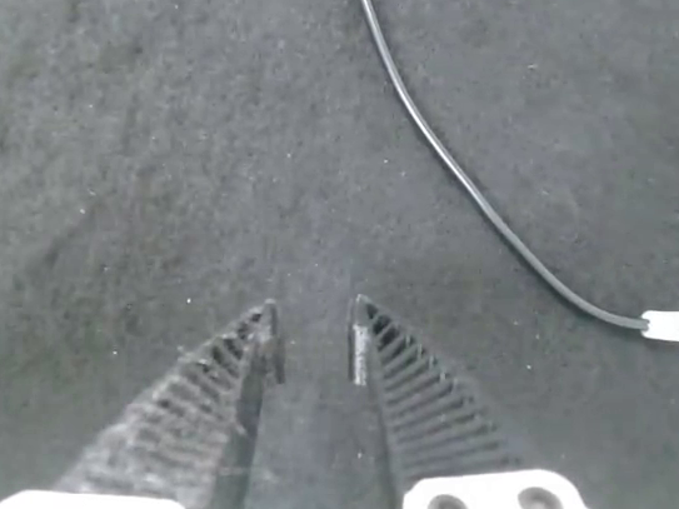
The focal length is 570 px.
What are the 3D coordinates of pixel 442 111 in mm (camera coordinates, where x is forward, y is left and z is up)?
(156, -28, 39)

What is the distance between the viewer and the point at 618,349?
0.505 ft

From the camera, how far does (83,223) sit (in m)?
0.154

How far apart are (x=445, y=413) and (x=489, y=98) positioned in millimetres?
95

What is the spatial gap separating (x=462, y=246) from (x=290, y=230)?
0.047 meters

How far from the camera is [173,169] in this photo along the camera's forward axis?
155mm

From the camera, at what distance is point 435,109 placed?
0.510 feet

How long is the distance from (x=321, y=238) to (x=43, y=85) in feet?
0.286

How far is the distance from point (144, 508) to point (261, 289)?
8.3 cm

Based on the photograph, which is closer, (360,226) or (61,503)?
(61,503)

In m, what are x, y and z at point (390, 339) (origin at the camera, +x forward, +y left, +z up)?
(0.114, -0.010, -0.017)

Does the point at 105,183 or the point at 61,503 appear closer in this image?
the point at 61,503

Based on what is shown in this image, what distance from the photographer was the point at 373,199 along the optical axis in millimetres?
155

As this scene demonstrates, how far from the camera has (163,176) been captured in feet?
0.507

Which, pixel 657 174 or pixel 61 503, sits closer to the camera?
pixel 61 503

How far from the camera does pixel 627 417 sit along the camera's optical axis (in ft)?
0.503

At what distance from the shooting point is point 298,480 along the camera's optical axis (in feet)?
0.499

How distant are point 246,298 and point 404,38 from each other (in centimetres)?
8.3

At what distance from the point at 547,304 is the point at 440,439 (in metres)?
0.078

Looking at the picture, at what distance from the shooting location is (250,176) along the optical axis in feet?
0.508

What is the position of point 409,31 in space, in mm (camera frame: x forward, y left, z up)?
(156, -19, 61)
